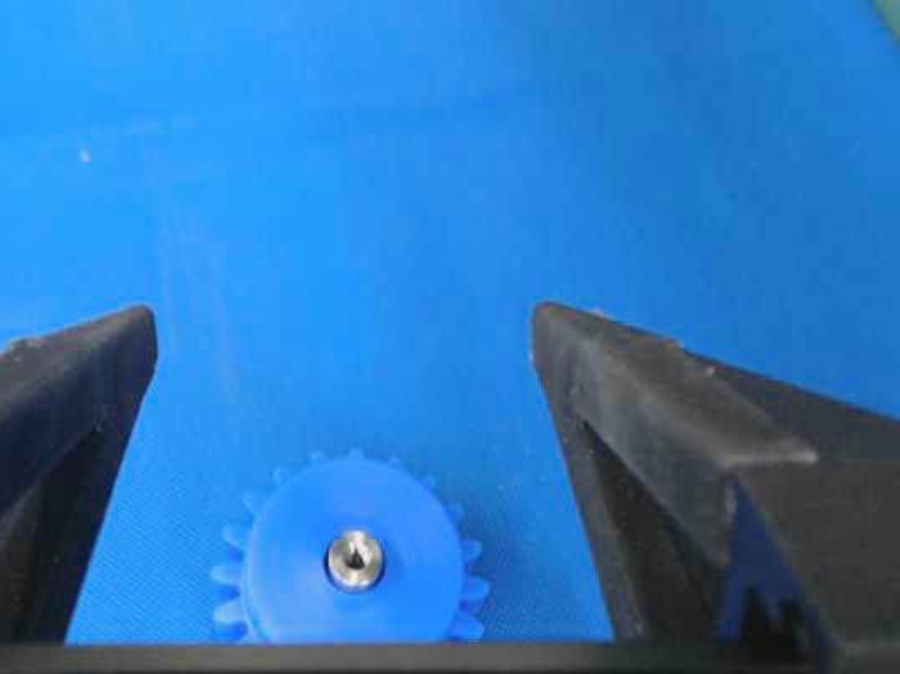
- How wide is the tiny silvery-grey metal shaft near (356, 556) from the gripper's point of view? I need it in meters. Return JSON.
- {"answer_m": 0.014}
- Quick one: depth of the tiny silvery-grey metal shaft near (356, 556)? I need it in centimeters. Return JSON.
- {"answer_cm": 23.8}
